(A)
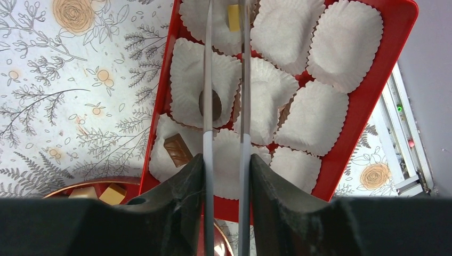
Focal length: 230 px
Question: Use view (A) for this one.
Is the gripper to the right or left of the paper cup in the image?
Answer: Left

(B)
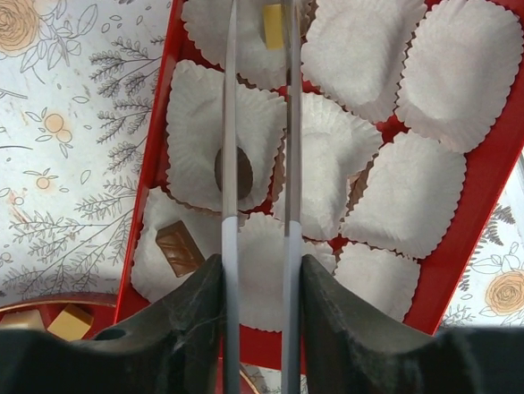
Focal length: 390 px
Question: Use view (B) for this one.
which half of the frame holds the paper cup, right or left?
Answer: Right

